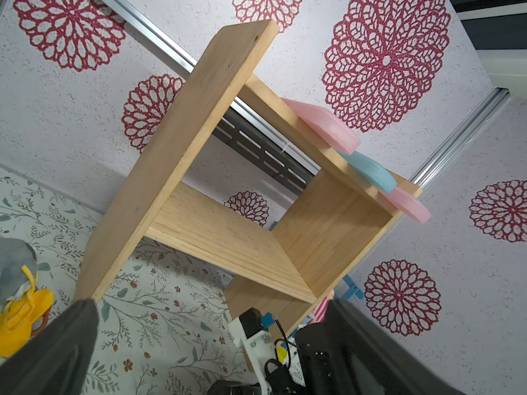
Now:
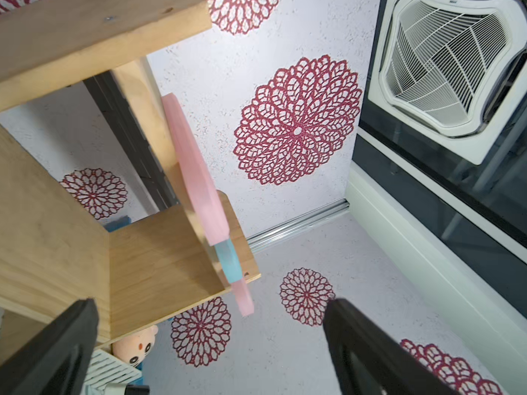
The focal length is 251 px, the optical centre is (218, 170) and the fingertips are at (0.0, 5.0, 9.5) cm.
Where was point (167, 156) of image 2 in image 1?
[291, 116]
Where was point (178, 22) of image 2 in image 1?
[263, 40]
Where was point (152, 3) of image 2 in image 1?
[244, 43]
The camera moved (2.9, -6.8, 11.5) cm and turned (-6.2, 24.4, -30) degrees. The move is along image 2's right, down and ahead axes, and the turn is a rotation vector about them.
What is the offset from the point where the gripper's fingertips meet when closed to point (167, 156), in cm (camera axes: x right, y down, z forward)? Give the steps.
In image 1: (291, 116)
Lens distortion: small
Without the rotation = (291, 116) rotated by (6.2, -24.4, 30) degrees = (211, 107)
Disparity in y = 107 - 156 = -49 px
Pixels from centre = 107 - 170 = -63 px
Depth = (focal length * move down - pixels from centre * move ahead) / disparity = (251 * (-6.8) - (-63) * 11.5) / (-49) = (-1706.8 - (-724.5)) / (-49) = -982.3 / (-49) = 20.0 cm
Right of the camera = (x - centre x) * depth / focal length = (167 - 218) * 20.0 / 251 = -4.1 cm
Down from the camera = (y - centre y) * depth / focal length = (156 - 170) * 20.0 / 251 = -1.1 cm
Offset = (right, down, depth) - fingertips = (-4.1, -1.1, 20.0) - (0.0, 5.0, 9.5) = (-4.1, -6.1, 10.5) cm
Is that point where the fingertips would close? no
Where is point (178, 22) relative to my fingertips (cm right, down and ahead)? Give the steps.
In image 1: (263, 40)
Lens distortion: small, but non-square pixels can throw off triangulation
Depth by eye ≈ 14.0 cm
Right of the camera ≈ -2.2 cm
Down from the camera ≈ -7.8 cm
Offset = (right, down, depth) - fingertips = (-2.2, -7.8, 14.0) - (0.0, 5.0, 9.5) = (-2.2, -12.8, 4.5) cm
Is that point where the fingertips would close? no
